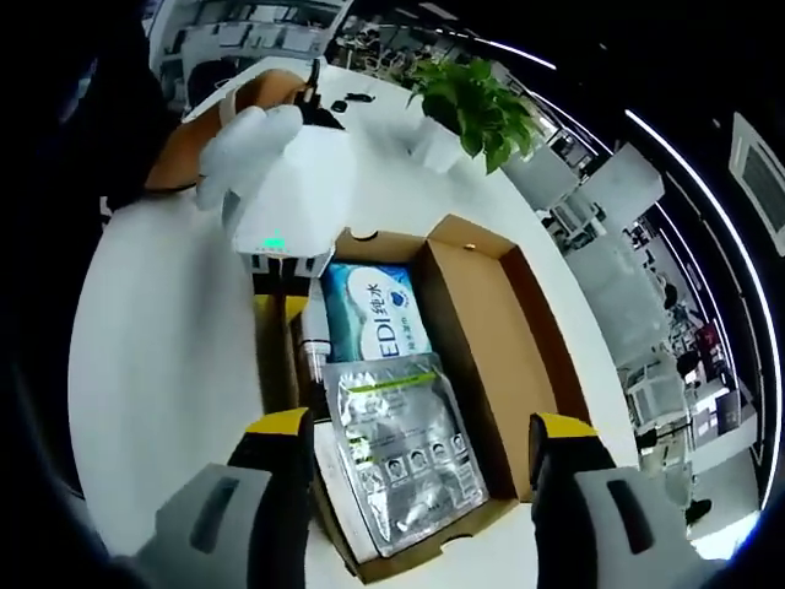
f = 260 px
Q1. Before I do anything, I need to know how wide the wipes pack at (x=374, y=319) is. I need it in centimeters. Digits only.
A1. 8.9

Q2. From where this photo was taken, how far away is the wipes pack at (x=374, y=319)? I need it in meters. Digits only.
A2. 0.232

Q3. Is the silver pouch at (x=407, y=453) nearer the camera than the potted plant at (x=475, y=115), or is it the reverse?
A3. silver pouch

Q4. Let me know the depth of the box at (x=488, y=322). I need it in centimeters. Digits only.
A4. 27.7

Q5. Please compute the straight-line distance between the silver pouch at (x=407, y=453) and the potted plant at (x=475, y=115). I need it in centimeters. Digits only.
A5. 62.1

